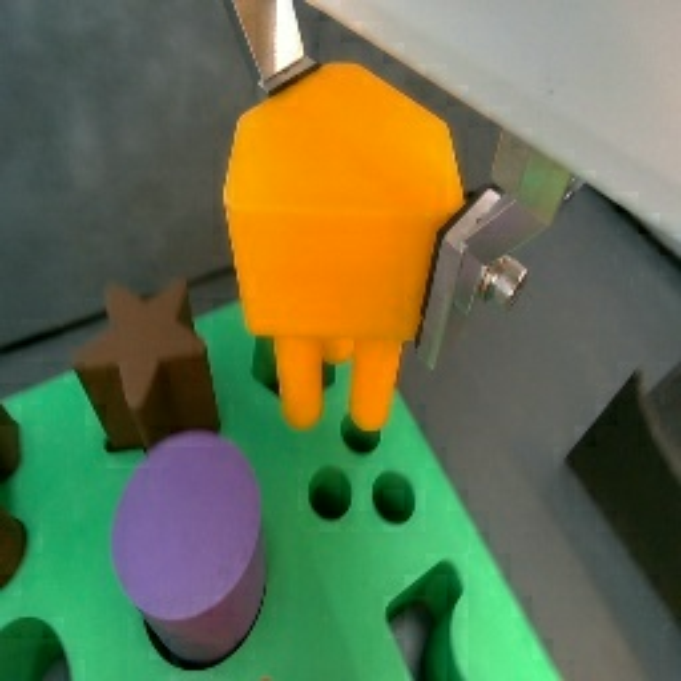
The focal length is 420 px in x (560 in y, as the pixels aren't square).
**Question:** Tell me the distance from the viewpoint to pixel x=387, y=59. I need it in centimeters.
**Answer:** 36.8cm

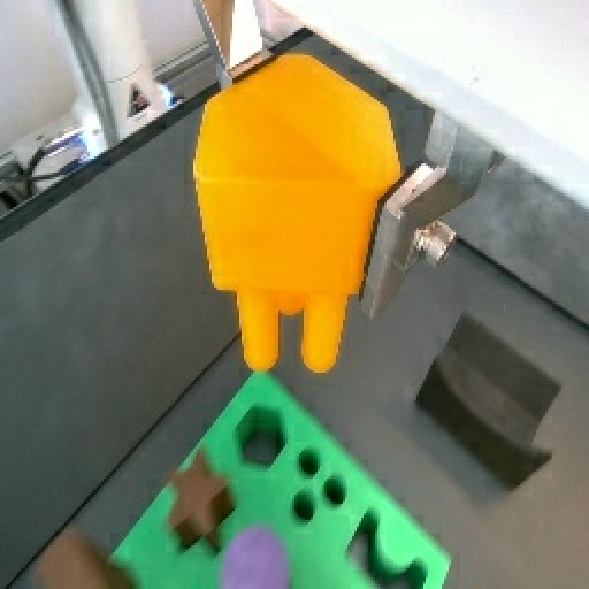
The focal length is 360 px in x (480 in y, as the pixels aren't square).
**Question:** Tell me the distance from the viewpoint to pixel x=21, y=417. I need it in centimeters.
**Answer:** 34.8cm

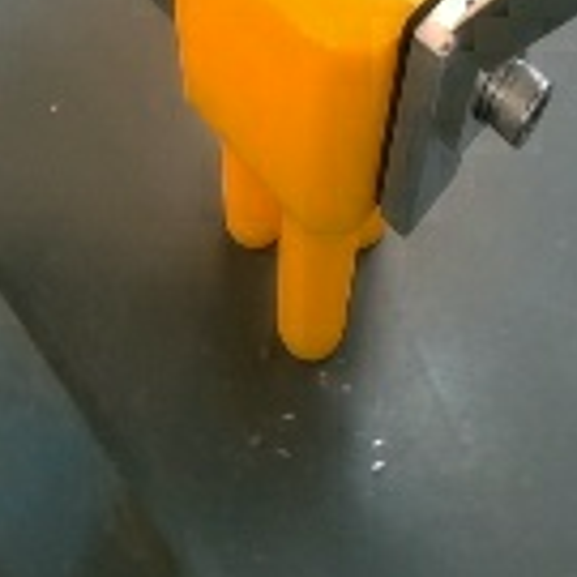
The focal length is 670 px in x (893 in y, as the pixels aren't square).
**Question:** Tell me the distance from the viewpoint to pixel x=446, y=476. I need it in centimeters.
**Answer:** 18.2cm

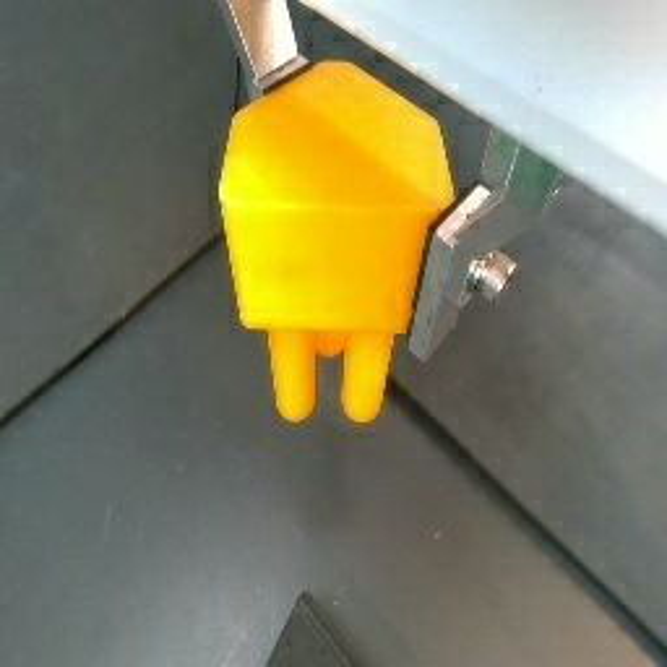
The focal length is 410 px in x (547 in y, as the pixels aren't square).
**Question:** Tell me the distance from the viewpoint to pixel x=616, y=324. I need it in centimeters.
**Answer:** 22.5cm

